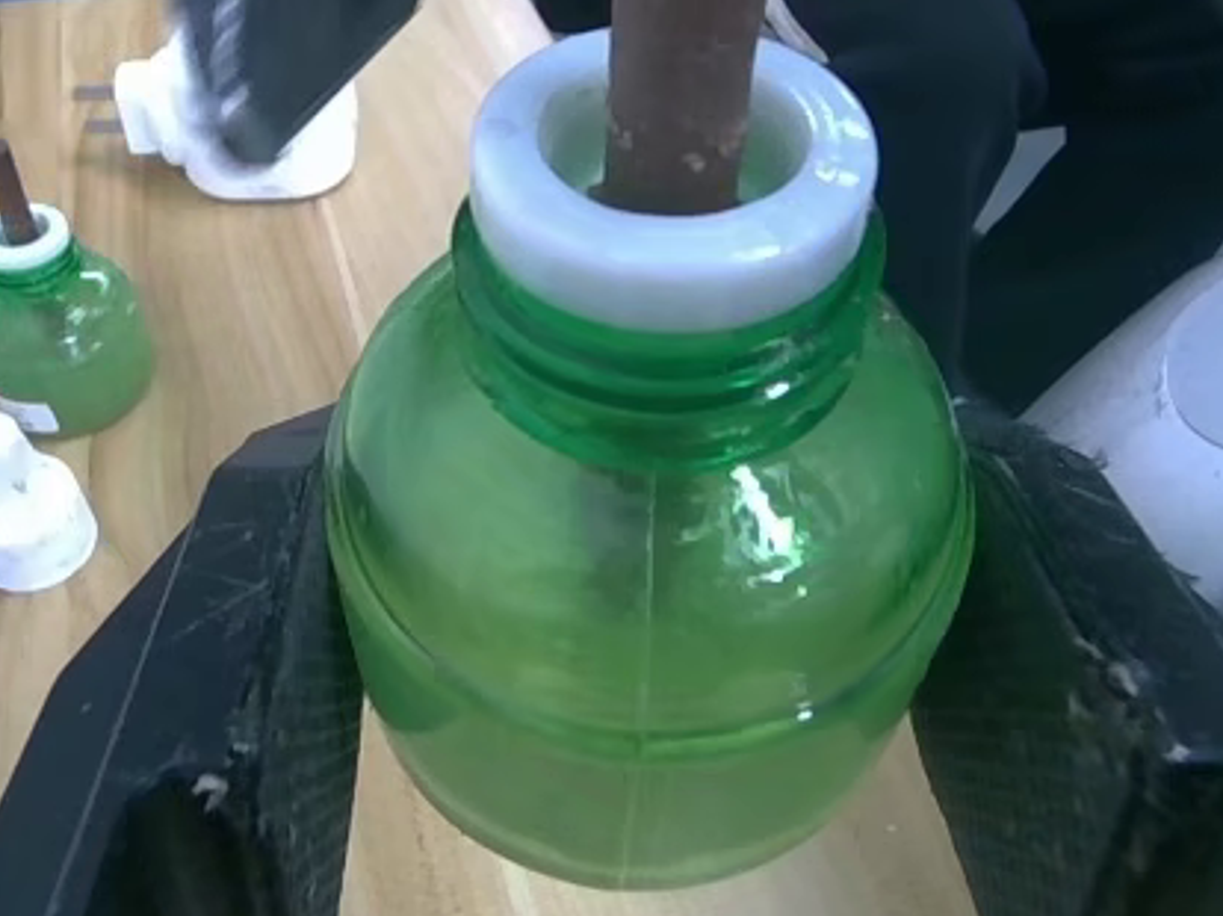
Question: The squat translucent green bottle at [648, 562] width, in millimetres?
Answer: around 40 millimetres

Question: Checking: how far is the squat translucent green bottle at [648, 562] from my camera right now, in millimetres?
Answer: around 63 millimetres

